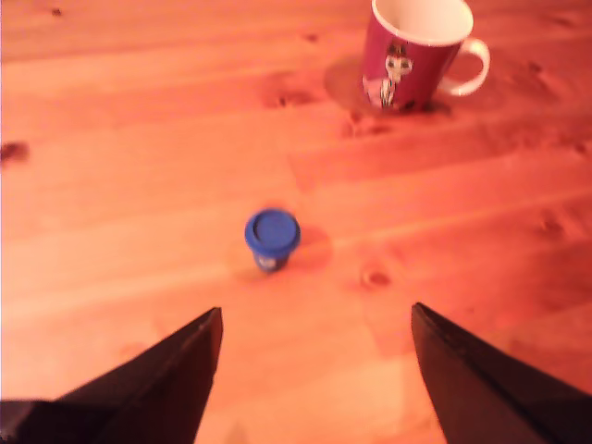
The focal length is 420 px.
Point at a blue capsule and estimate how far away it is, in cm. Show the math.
Location: (271, 236)
Opposite edges: (251, 249), (299, 225)
Size in the image = √((299 − 251)² + (249 − 225)²) = 54 px
True size ≈ 3.5 cm
Distance from the camera = focal length × true size / size in the image = 420 × 3.5 / 54 = 27.2 cm
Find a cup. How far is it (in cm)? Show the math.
Location: (413, 51)
Opposite edges: (363, 55), (488, 55)
Size in the image = 488 − 363 = 125 px
True size ≈ 10.1 cm
Distance from the camera = focal length × true size / size in the image = 420 × 10.1 / 125 = 33.9 cm
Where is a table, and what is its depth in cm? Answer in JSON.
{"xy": [140, 166], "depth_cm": 33.4}
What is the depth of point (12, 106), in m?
0.35
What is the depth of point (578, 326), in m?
0.30
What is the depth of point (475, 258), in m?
0.32
